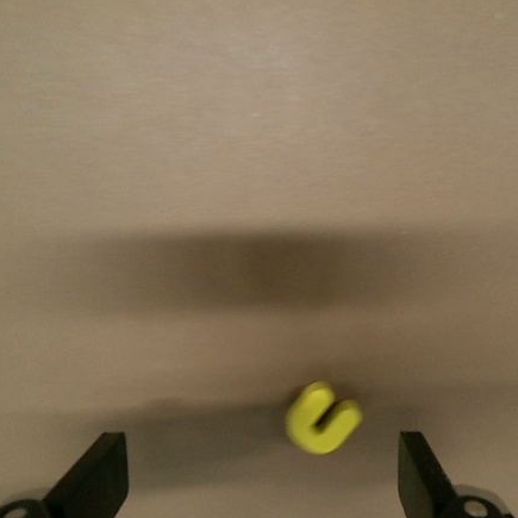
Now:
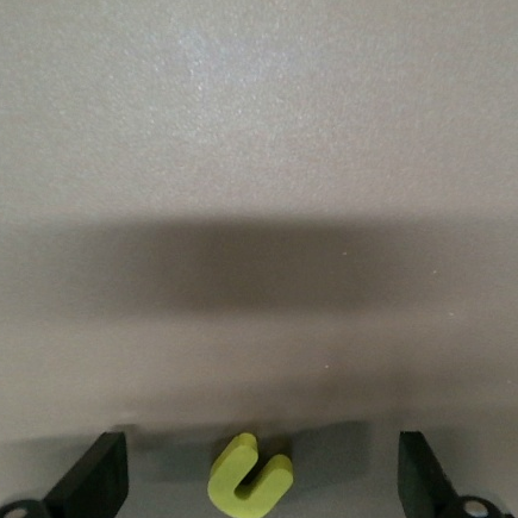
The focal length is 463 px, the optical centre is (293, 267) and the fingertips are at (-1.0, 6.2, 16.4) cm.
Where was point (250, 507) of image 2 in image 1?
[324, 442]
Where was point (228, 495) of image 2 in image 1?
[306, 431]
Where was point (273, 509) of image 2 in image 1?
[339, 446]
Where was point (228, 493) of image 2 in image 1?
[306, 429]
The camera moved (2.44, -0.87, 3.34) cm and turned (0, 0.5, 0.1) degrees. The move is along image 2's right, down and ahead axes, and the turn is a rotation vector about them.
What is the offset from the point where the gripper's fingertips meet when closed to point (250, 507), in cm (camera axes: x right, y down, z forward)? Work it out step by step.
Match in image 1: (324, 442)
Lens distortion: small
Without the rotation = (324, 442) rotated by (0, -0.5, -0.1) degrees = (320, 442)
Disparity in x = 320 - 250 = 70 px
Pixels from centre = 320 - 293 = 27 px
Depth = (focal length * move right - pixels from centre * move ahead) / disparity = (463 * 2.44 - 27 * 3.34) / 70 = (1129.72 - 90.18) / 70 = 1039.54 / 70 = 14.9 cm
Right of the camera = (x - centre x) * depth / focal length = (250 - 293) * 14.9 / 463 = -1.4 cm
Down from the camera = (y - centre y) * depth / focal length = (507 - 267) * 14.9 / 463 = 7.7 cm
From the fingertips = (right, down, depth) - fingertips = (-1.4, 7.7, 14.9) - (-1.0, 6.2, 16.4) = (-0.4, 1.5, -1.5) cm
Would the fingertips close on that exact spot? maybe
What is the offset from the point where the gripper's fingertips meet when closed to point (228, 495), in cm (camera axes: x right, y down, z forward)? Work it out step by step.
Match in image 1: (306, 431)
Lens distortion: small
Without the rotation = (306, 431) rotated by (0, -0.5, -0.1) degrees = (302, 431)
Disparity in x = 302 - 228 = 74 px
Pixels from centre = 302 - 293 = 9 px
Depth = (focal length * move right - pixels from centre * move ahead) / disparity = (463 * 2.44 - 9 * 3.34) / 74 = (1129.72 - 30.06) / 74 = 1099.66 / 74 = 14.9 cm
Right of the camera = (x - centre x) * depth / focal length = (228 - 293) * 14.9 / 463 = -2.1 cm
Down from the camera = (y - centre y) * depth / focal length = (495 - 267) * 14.9 / 463 = 7.3 cm
From the fingertips = (right, down, depth) - fingertips = (-2.1, 7.3, 14.9) - (-1.0, 6.2, 16.4) = (-1.1, 1.1, -1.5) cm
Would the fingertips close on that exact spot? maybe
